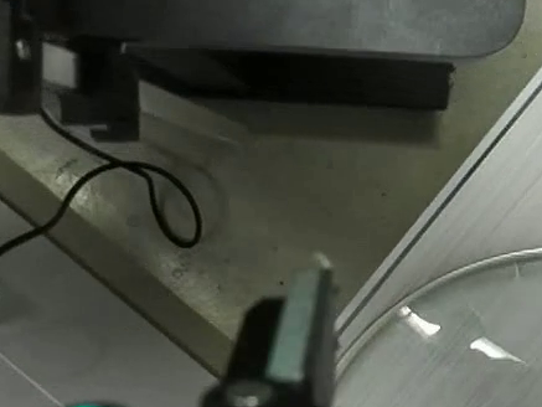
am i right that the spot at [179, 397] is further from camera than the spot at [94, 187] No
Tell me which of the spot at [259, 49] and the spot at [169, 86] is more distant from the lens. The spot at [169, 86]
Work out how far the spot at [271, 179] is from the camera's viewpoint. 138 cm
Between the spot at [271, 179] and the spot at [179, 397], what's the distance? 40 cm
Find the depth of the spot at [51, 176]. 141 cm
From the camera, how far is the spot at [159, 256]? 141 cm
Not the pixel distance, the real one: how far is the spot at [259, 49] from the spot at [51, 176]? 108 cm
